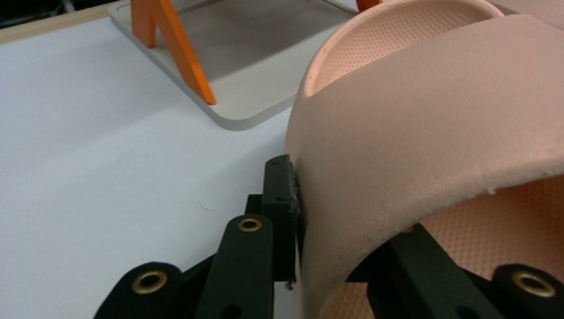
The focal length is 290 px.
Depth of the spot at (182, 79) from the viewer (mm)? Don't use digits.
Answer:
two hundred fifty-five millimetres
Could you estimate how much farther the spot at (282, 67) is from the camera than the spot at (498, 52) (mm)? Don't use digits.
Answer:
two hundred eight millimetres
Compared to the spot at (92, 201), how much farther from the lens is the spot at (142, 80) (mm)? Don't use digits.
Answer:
eighty-two millimetres
